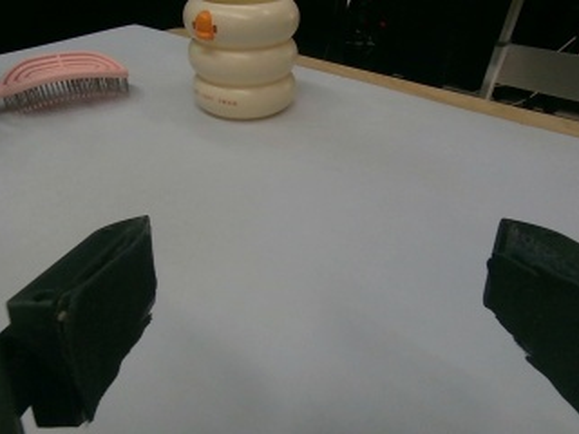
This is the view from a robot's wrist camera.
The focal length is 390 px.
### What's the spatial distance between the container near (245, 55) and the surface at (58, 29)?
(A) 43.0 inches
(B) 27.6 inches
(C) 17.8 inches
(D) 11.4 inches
(A)

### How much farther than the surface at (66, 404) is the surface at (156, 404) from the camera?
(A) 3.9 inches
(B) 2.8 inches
(A)

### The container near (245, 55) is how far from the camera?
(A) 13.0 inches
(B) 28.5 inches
(A)

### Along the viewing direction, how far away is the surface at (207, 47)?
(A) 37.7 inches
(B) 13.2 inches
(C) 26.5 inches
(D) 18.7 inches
(B)

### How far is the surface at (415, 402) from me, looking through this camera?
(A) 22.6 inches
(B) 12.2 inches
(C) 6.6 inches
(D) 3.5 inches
(C)

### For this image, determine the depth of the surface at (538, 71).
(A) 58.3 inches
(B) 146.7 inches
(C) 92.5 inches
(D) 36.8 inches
(A)

